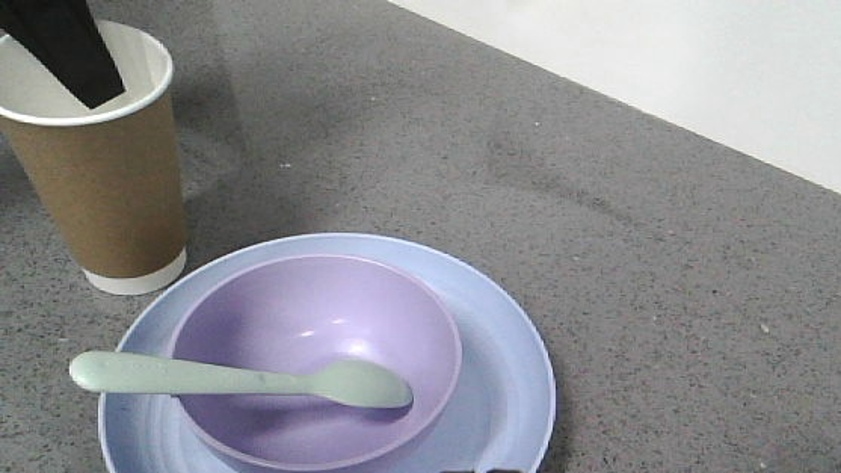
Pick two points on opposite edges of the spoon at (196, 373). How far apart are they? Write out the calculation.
Actual span ≈ 15.2 cm
Opposite edges: (70, 366), (407, 385)
Apparent span = √((407 - 70)² + (385 - 366)²) = 338 px
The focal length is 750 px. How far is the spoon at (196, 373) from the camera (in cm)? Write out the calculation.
Distance = focal length · actual span / apparent span = 750 · 15.2 / 338 = 33.7 cm
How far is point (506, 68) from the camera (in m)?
0.674
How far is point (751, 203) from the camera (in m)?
0.568
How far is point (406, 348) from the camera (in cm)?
40.2
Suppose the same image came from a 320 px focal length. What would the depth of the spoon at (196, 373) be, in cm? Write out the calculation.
Distance = focal length · actual span / apparent span = 320 · 15.2 / 338 = 14.4 cm
